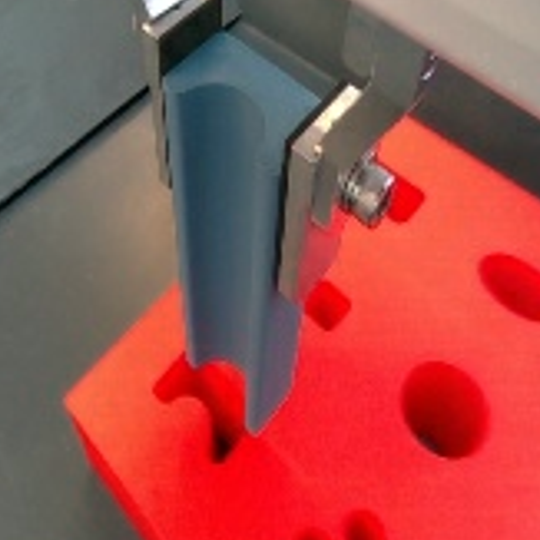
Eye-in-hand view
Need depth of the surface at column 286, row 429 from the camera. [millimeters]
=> I'd say 213 millimeters.
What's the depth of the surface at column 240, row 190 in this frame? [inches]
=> That's 5.6 inches.
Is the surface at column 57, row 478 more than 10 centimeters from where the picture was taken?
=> yes
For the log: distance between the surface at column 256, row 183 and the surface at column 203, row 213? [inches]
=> roughly 1.3 inches
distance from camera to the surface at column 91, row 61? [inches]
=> It's about 15.0 inches away.
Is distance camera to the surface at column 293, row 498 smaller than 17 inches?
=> yes
